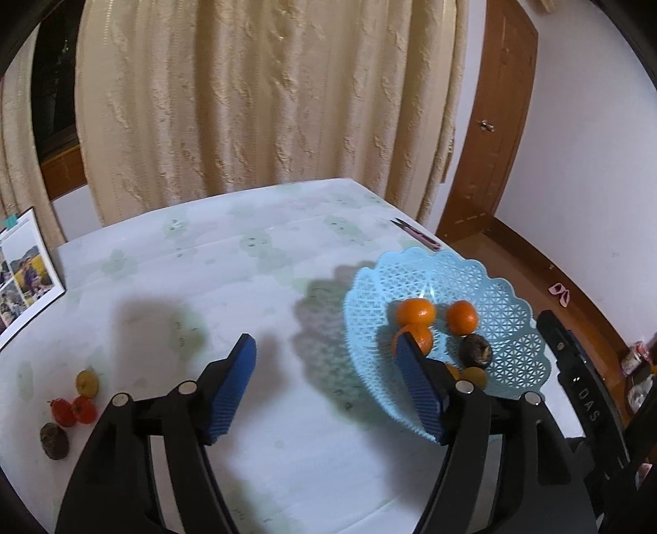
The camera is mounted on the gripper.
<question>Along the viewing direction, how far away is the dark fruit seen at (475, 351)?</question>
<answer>20.5cm</answer>
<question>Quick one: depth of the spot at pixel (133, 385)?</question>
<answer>16.7cm</answer>
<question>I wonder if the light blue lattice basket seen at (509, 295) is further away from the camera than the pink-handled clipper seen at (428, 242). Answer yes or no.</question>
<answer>no</answer>
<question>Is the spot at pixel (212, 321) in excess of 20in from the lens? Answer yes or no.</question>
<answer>no</answer>
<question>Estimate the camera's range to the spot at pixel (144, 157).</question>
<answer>43.2cm</answer>
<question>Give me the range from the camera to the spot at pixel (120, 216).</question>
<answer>48.8cm</answer>
